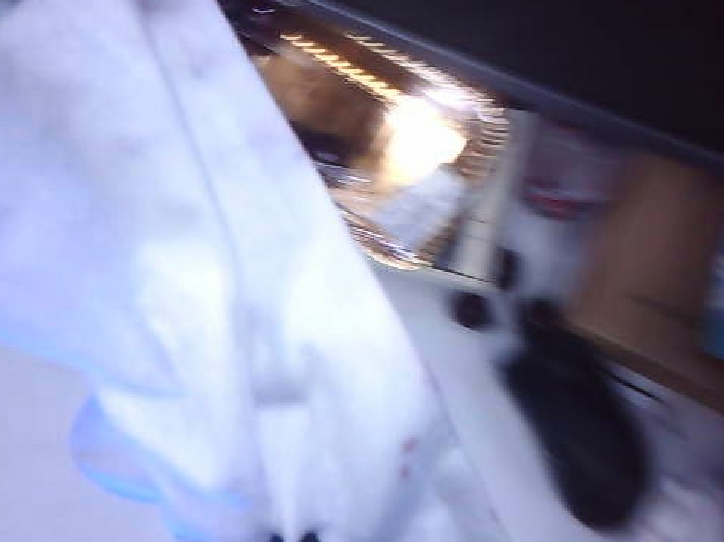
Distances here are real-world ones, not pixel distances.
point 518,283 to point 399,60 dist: 17 cm
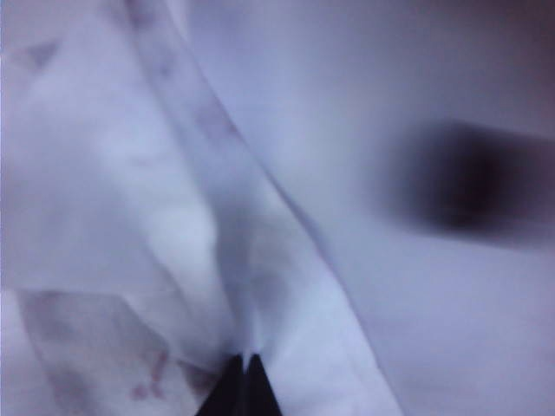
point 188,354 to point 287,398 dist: 3 cm
